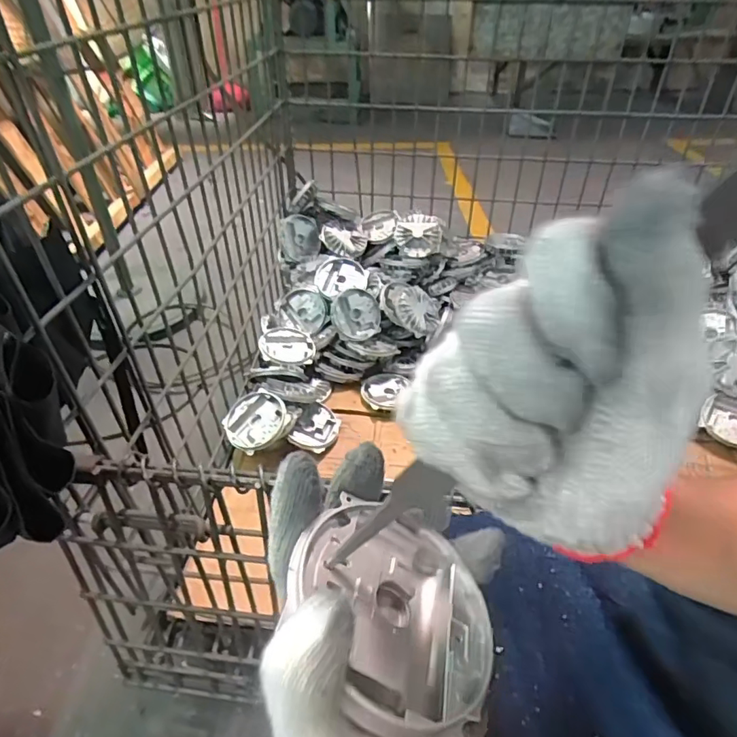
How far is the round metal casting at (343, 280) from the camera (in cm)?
114.2
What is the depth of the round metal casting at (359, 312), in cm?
109.4
